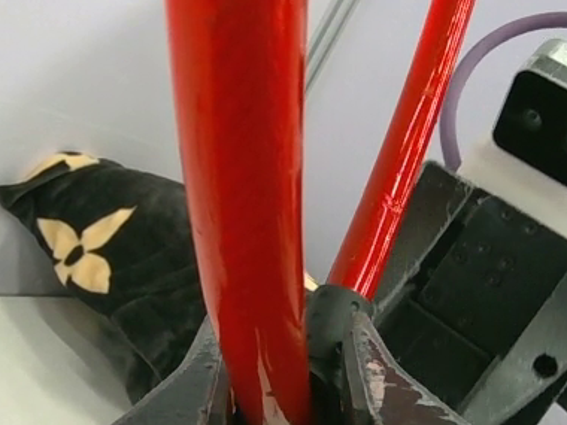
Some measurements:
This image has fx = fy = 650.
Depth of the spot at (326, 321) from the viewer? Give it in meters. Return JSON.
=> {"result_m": 0.135}
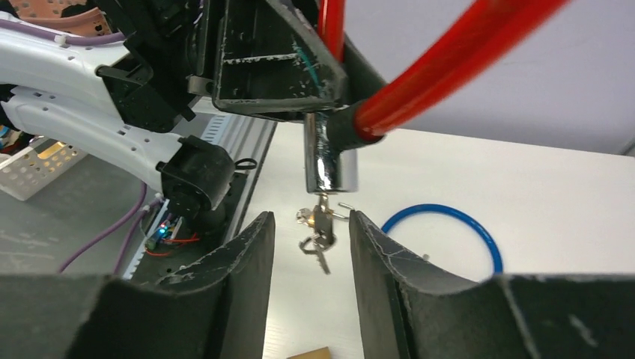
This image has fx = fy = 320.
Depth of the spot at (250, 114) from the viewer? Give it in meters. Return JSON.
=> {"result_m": 0.172}
